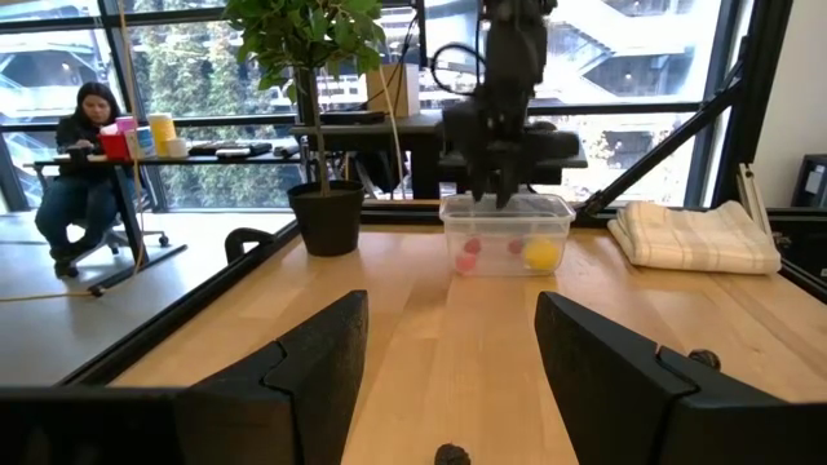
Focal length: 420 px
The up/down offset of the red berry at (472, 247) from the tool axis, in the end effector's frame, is 5.6 in down.
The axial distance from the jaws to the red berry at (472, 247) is 16.0 in.
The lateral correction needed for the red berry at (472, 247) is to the right.
